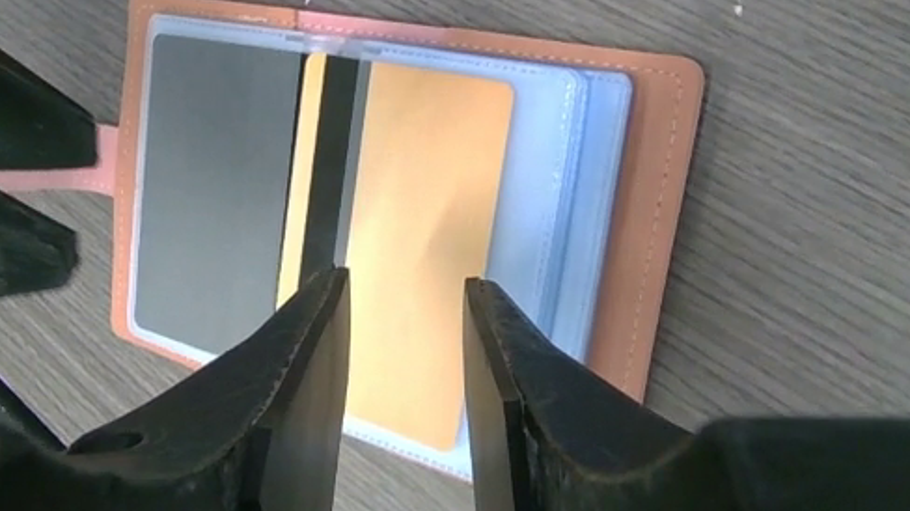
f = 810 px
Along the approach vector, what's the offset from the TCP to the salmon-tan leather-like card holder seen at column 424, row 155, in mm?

40mm.

